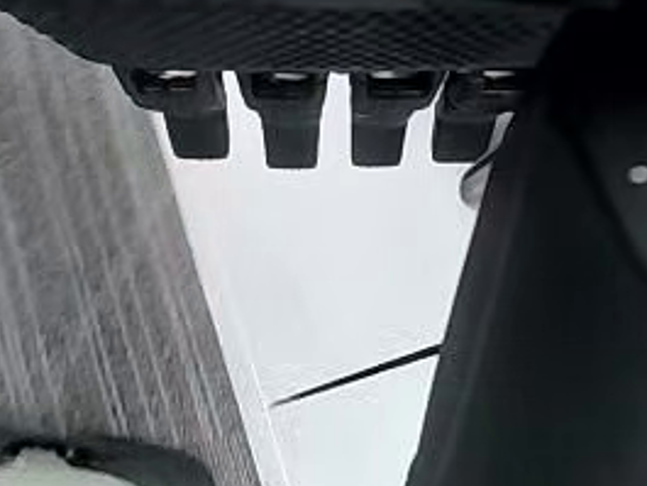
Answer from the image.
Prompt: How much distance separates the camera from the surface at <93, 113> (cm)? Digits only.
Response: 64.0

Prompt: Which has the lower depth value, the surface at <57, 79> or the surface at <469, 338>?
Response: surface at <469, 338>

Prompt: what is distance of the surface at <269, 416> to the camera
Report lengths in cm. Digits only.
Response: 53.2

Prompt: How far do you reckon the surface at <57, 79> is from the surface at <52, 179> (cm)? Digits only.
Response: 9.1

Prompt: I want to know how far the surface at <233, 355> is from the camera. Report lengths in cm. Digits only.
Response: 60.2

